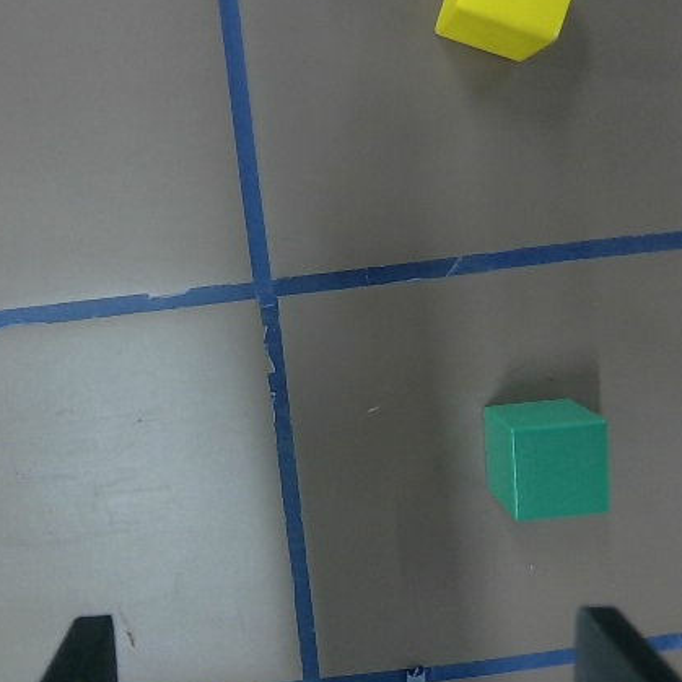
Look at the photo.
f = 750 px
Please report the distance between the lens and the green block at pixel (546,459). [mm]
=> 378mm
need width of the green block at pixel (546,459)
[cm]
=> 6.7cm
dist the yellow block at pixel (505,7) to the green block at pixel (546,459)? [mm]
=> 215mm
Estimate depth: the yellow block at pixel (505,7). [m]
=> 0.341m
